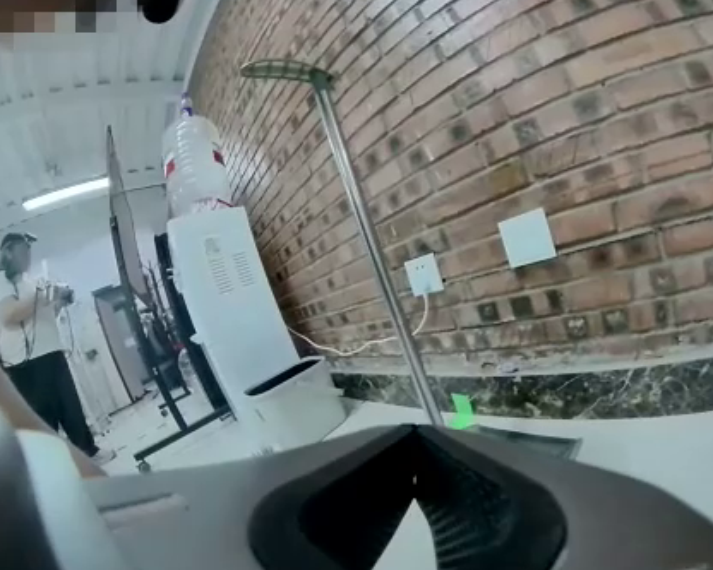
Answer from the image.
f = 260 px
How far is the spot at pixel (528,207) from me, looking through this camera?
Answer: It's roughly 37.7 centimeters from the lens.
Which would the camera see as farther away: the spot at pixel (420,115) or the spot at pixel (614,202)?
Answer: Probably the spot at pixel (420,115).
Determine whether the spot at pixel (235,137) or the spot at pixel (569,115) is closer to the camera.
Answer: The spot at pixel (569,115) sits closer.
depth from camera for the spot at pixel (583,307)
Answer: Roughly 34.0 centimeters.
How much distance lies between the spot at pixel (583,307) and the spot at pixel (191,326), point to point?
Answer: approx 159.4 centimeters
